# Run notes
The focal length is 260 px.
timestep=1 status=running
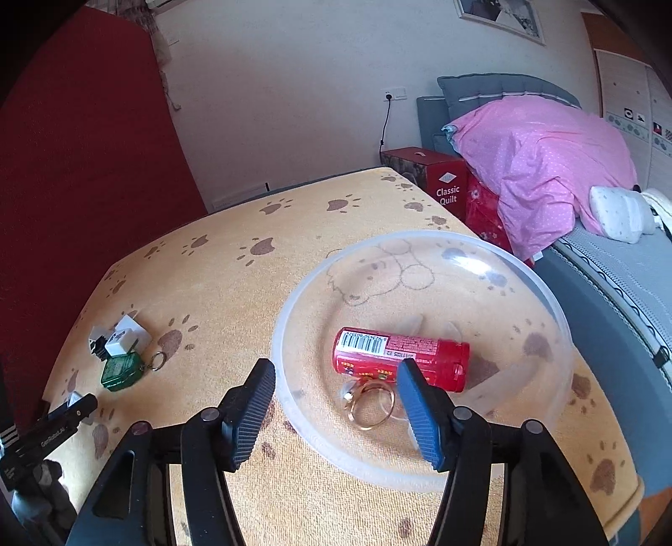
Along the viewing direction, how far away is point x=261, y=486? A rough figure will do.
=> approximately 13 cm
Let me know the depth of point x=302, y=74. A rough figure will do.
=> approximately 112 cm
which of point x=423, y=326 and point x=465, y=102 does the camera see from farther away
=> point x=465, y=102
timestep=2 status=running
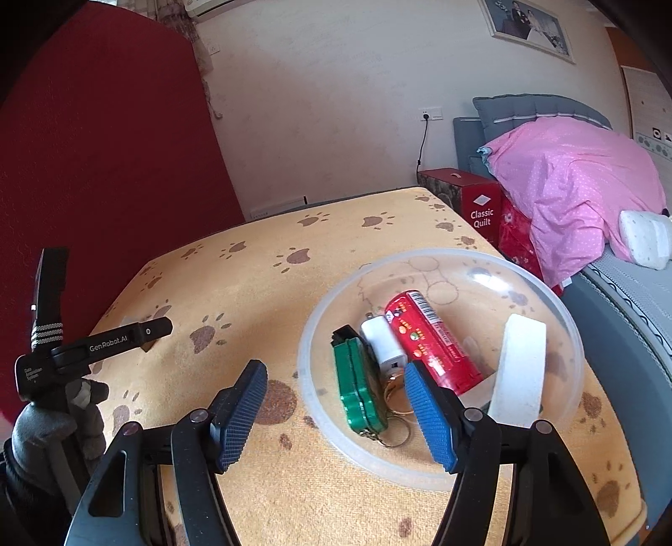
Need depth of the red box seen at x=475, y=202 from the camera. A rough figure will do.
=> approximately 113 cm
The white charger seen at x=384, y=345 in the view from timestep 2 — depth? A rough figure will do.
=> approximately 18 cm
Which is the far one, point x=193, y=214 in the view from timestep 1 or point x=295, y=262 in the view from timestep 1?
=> point x=193, y=214 in the view from timestep 1
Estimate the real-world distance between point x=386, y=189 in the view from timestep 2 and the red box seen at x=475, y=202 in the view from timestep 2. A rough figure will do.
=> approximately 65 cm
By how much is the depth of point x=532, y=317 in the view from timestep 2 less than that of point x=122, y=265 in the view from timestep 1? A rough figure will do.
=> 28 cm
